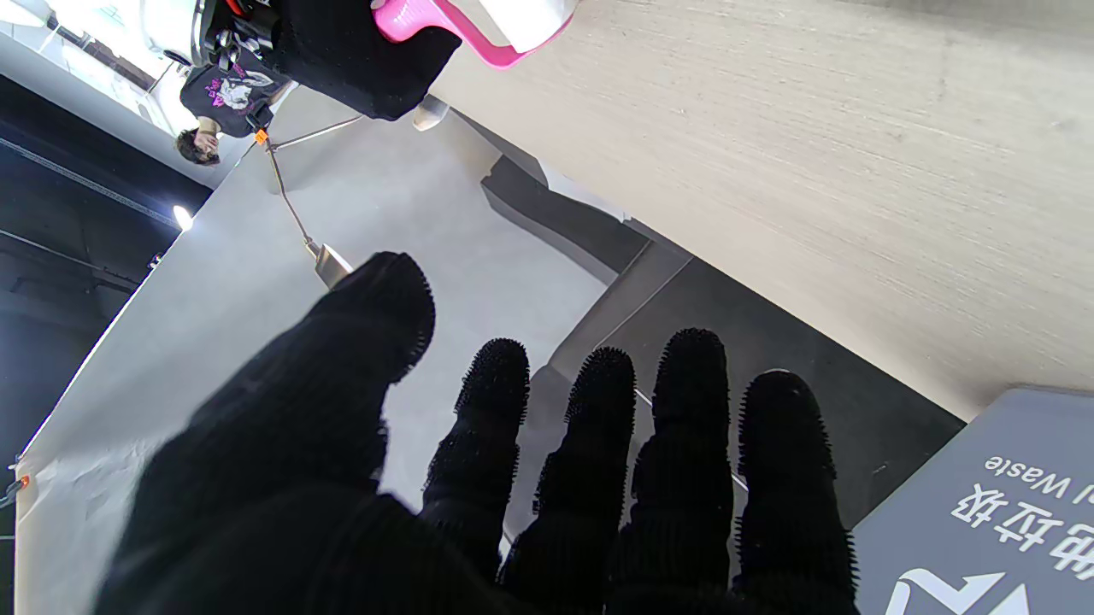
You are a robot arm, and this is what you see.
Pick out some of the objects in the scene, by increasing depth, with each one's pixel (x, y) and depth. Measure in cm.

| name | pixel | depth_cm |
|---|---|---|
| black cloth | [336, 49] | 27.3 |
| black cloth | [228, 97] | 29.5 |

